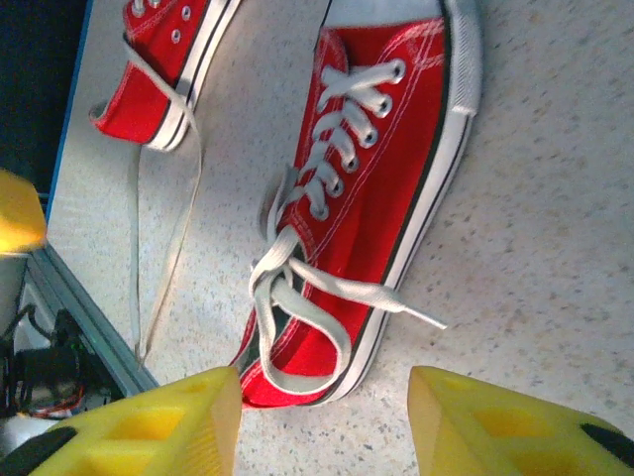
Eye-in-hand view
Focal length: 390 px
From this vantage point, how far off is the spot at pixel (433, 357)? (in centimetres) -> Close to 19.5 centimetres.
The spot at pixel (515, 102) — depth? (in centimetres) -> That's 17.9 centimetres.
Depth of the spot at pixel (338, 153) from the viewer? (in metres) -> It's roughly 0.180 metres from the lens.
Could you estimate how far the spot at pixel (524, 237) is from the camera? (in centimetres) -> Depth: 17.3 centimetres.
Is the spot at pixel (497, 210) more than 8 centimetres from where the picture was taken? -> yes
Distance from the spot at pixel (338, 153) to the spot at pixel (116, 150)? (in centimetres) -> It's about 38.9 centimetres.
